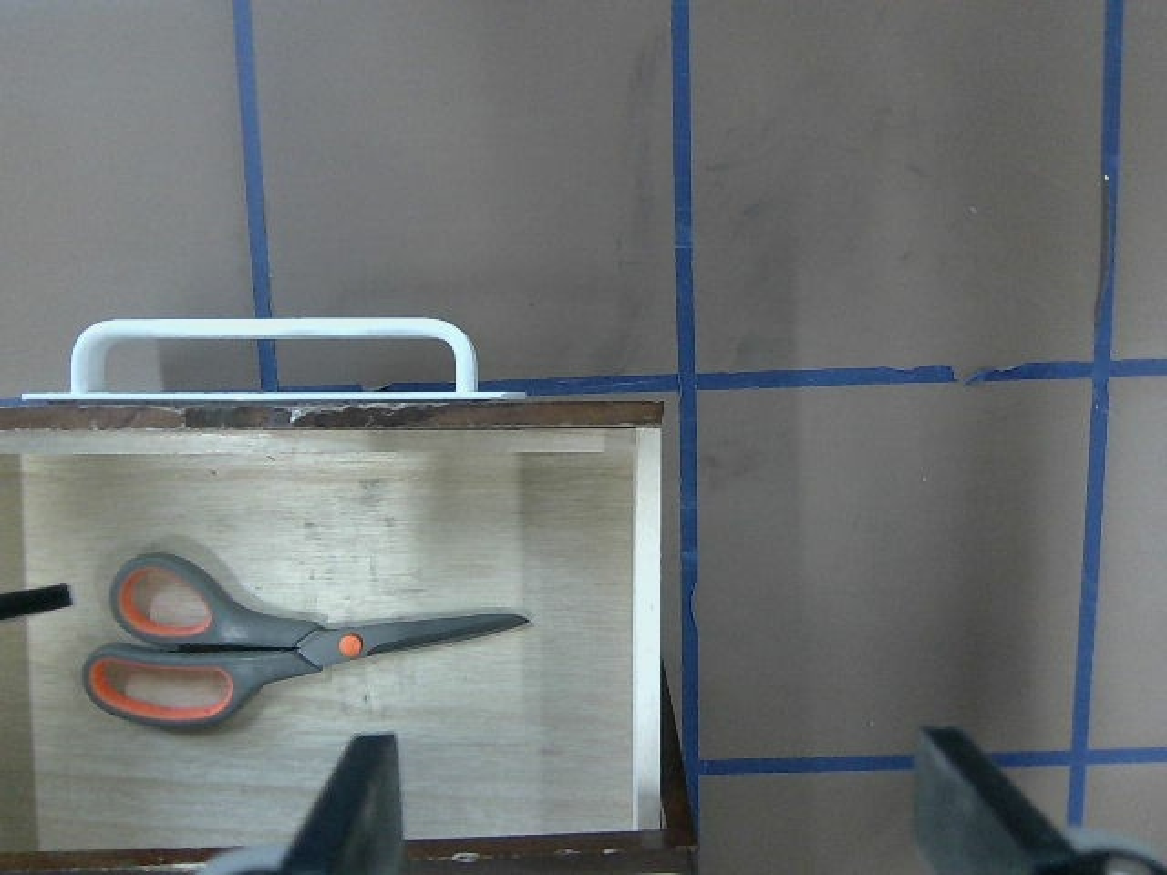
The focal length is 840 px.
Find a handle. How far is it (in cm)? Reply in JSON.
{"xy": [152, 578], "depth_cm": 38.4}
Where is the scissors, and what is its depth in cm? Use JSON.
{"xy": [225, 655], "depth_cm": 38.2}
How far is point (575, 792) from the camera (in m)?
0.391
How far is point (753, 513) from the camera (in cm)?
50.3
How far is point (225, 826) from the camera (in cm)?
39.5
